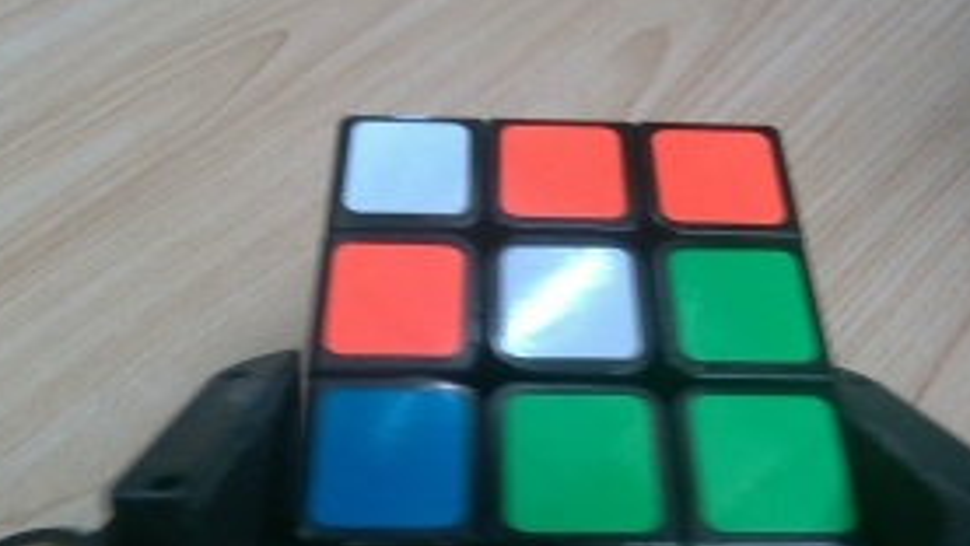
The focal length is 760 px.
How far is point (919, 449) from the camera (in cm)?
7.2
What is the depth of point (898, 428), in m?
0.076
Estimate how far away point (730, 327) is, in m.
0.080
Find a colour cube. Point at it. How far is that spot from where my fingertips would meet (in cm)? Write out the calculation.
Where the fingertips would meet: pixel (530, 432), depth ~ 11.4 cm
Colour cube: pixel (576, 491), depth ~ 7.2 cm
Ahead = object depth - fingertip depth = 7.2 - 11.4 = -4.2 cm
Right of the fingertips ~ 0.1 cm
Down from the fingertips ~ 0.3 cm
Straight-line distance = sqrt(ahead**2 + right**2 + down**2) = sqrt((-4.2)**2 + 0.1**2 + 0.3**2) = 4.2 cm
